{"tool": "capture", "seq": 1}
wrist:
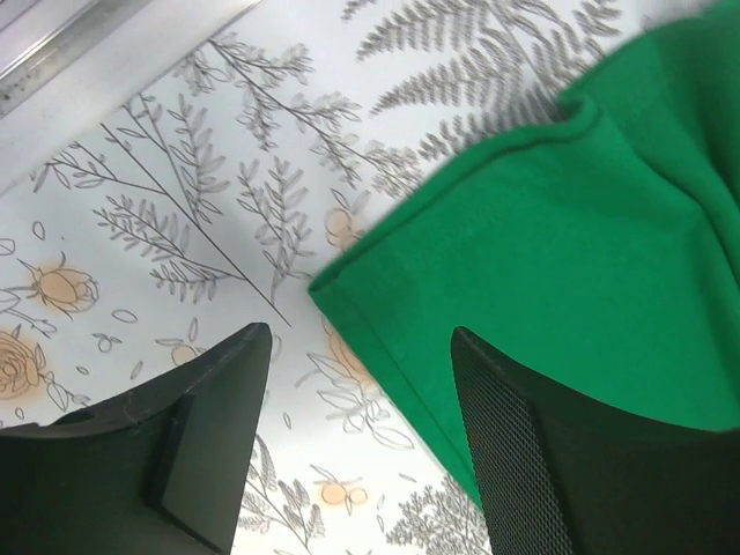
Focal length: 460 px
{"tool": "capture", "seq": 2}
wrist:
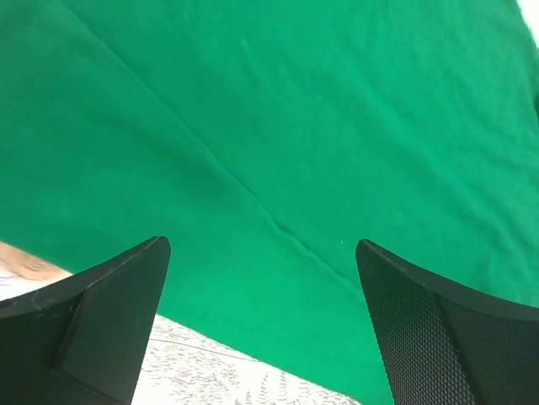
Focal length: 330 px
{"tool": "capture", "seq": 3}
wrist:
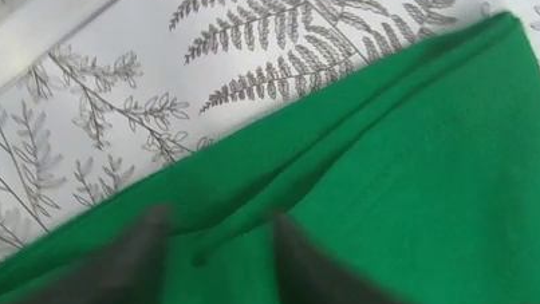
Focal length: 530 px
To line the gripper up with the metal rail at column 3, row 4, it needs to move 8.0 centimetres left.
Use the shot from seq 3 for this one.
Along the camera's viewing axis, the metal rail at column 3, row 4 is 19.6 centimetres out.
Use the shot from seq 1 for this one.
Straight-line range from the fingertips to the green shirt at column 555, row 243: 8.7 centimetres.
